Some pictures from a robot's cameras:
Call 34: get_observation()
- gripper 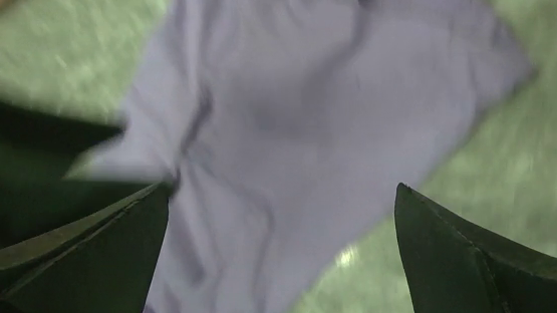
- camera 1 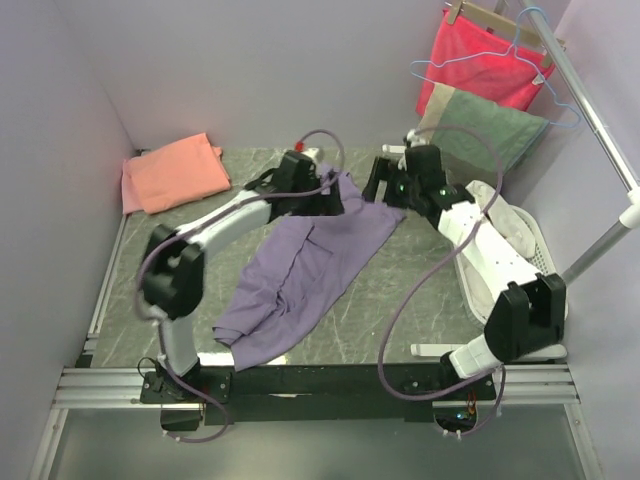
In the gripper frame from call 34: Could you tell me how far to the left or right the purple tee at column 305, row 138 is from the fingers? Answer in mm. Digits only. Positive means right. 15
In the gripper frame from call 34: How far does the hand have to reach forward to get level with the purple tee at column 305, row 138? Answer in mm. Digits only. 149
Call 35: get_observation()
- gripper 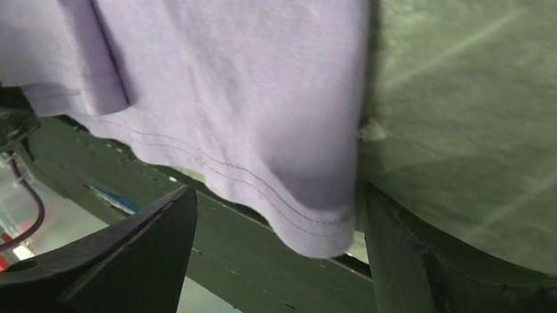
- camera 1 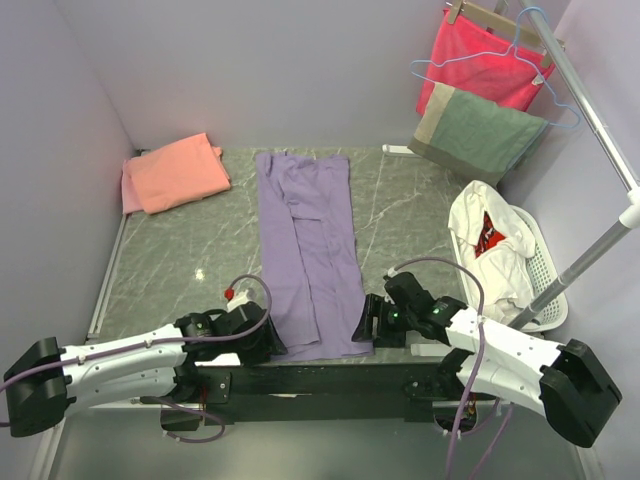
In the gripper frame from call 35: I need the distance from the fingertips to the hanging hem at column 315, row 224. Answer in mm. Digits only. 19
